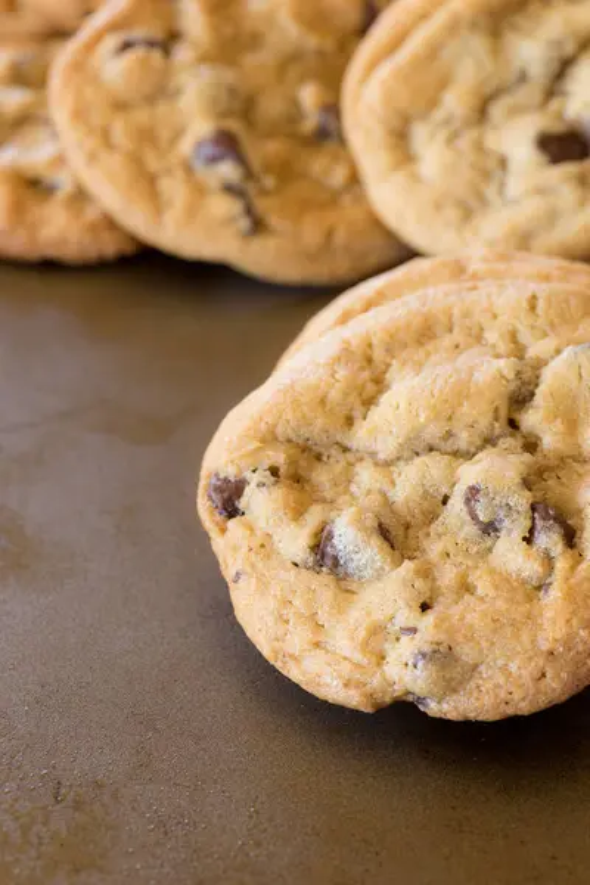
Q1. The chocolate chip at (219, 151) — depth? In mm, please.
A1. Approximately 310 millimetres

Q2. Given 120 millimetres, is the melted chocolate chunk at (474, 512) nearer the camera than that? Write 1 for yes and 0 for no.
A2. 0

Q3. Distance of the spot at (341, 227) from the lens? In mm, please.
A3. Approximately 316 millimetres

